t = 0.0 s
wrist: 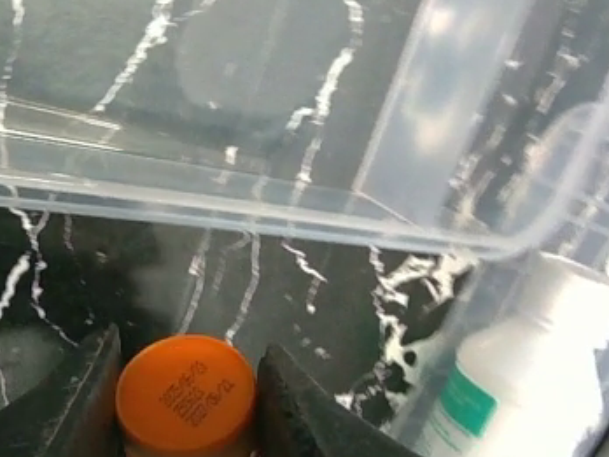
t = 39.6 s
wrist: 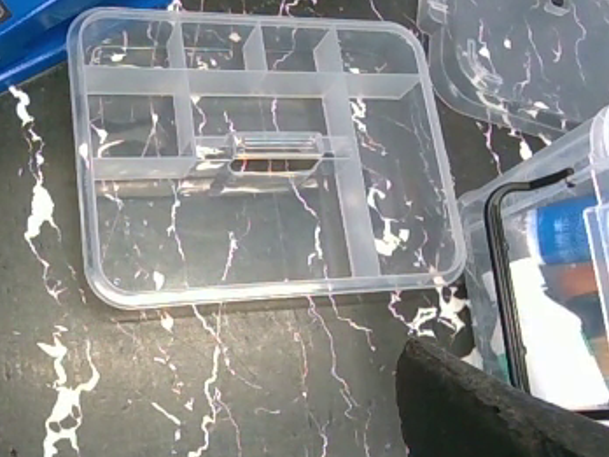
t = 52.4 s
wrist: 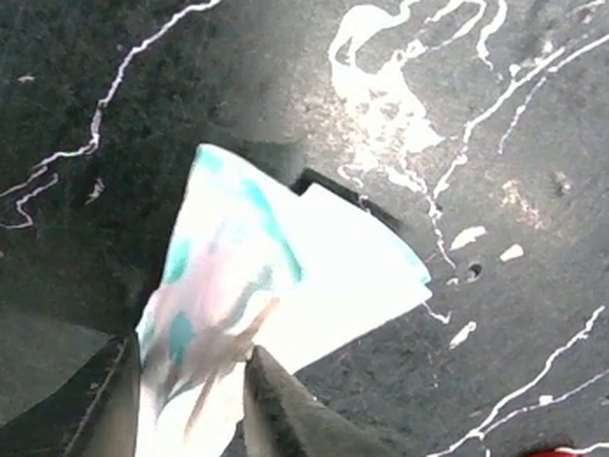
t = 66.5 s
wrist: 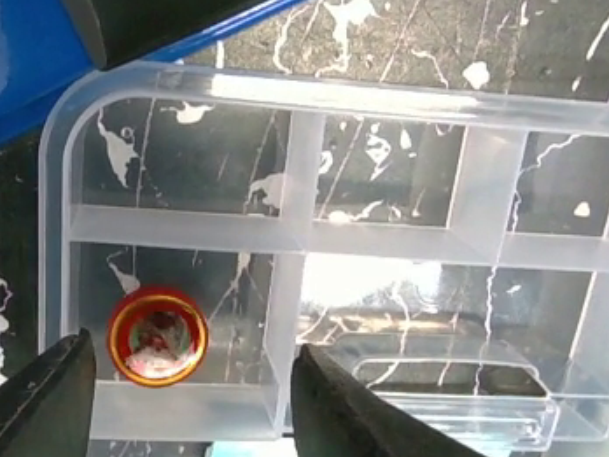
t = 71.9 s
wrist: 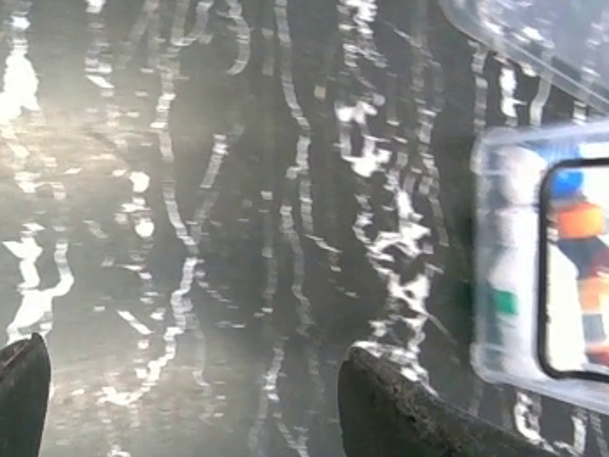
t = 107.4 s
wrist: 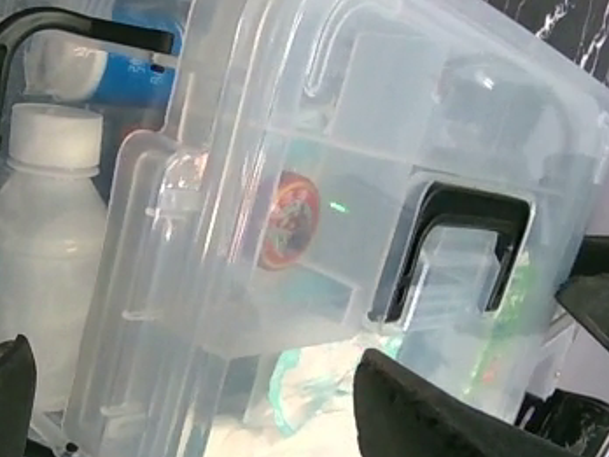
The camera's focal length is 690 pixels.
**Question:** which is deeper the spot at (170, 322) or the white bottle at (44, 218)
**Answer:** white bottle at (44, 218)

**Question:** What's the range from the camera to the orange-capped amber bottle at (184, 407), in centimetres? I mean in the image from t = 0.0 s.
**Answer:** 12.9

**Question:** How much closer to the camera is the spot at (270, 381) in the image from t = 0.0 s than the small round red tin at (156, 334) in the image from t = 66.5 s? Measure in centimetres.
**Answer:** 4.4

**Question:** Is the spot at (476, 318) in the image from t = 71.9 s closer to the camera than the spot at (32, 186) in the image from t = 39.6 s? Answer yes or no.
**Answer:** no

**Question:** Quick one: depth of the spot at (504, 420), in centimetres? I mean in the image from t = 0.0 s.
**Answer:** 21.9

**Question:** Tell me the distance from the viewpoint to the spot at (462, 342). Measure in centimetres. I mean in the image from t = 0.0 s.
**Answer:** 24.0

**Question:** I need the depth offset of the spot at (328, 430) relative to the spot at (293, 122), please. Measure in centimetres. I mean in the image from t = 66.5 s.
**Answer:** -6.7

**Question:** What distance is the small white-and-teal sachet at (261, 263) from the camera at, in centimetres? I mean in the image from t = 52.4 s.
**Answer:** 13.7

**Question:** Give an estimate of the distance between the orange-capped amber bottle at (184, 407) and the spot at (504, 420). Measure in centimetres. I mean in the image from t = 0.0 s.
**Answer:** 12.5

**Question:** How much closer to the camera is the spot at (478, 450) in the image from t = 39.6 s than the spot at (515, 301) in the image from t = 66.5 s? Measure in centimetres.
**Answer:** 9.2

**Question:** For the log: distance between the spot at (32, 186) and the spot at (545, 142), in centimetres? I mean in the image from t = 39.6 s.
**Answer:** 32.0

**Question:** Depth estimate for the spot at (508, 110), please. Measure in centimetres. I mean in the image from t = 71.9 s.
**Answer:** 45.2

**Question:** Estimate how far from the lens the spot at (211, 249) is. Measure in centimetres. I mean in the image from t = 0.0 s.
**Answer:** 17.0

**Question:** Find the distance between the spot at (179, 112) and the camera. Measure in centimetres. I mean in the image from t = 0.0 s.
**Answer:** 14.9

